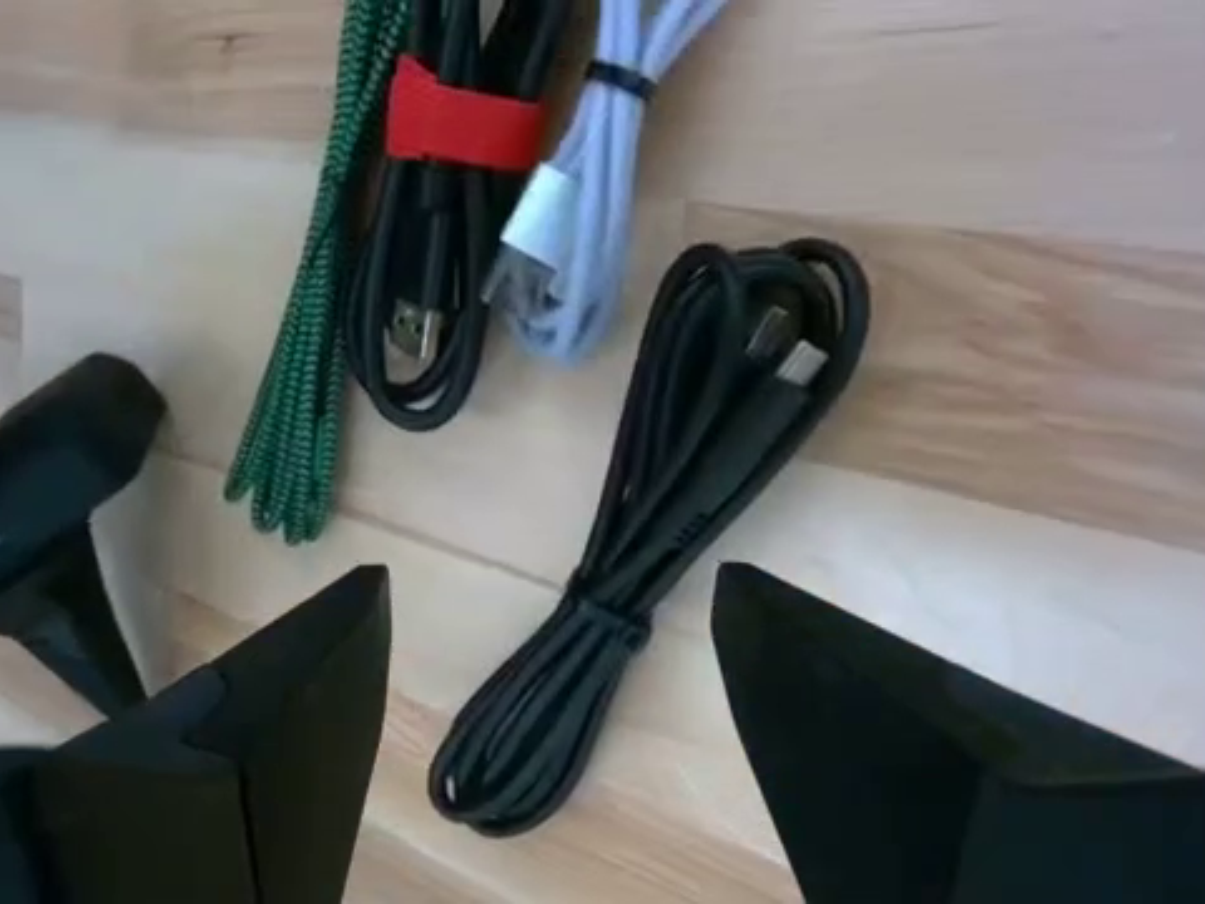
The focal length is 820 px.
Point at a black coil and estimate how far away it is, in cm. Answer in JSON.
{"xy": [643, 543], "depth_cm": 16.0}
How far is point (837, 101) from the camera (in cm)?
14.6
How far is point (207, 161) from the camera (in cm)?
22.4
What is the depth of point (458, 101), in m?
0.154
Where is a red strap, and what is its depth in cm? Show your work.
Position in the image: (468, 119)
Opposite edges: (386, 105), (543, 125)
Size in the image = √((543 - 386)² + (125 - 105)²) = 158 px
True size ≈ 3.2 cm
Depth = focal length × true size / size in the image = 820 × 3.2 / 158 = 16.6 cm
